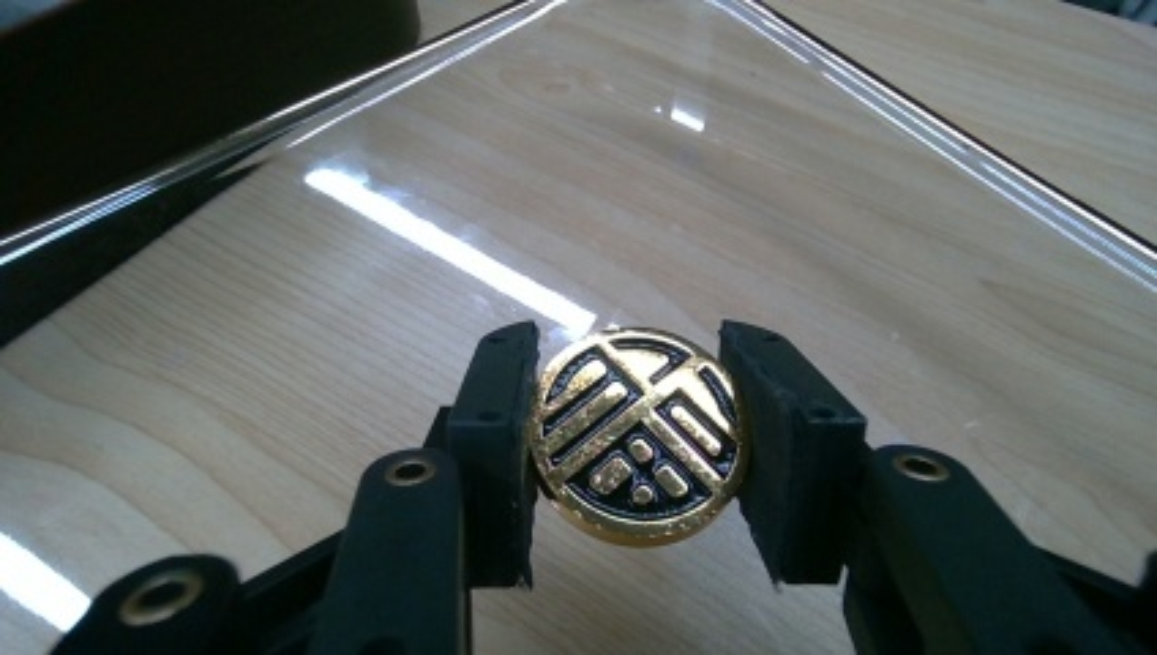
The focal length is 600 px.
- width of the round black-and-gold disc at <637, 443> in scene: 3 cm
